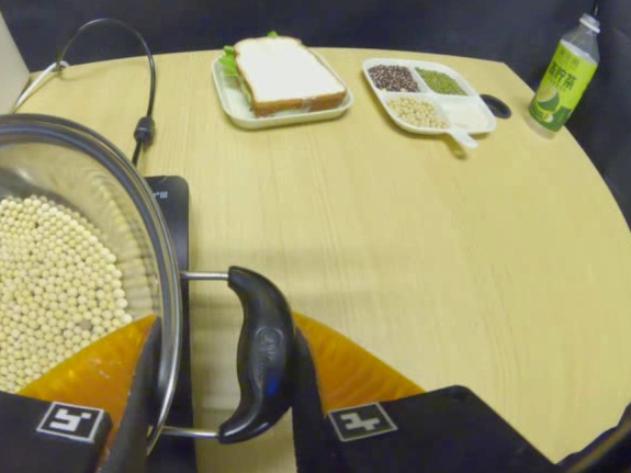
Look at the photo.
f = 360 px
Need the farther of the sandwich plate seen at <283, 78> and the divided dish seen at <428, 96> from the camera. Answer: The divided dish
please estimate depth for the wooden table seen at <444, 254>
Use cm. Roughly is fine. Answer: About 31 cm
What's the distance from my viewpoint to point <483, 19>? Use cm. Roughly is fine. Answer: About 57 cm
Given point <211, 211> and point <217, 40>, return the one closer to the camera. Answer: Point <211, 211>
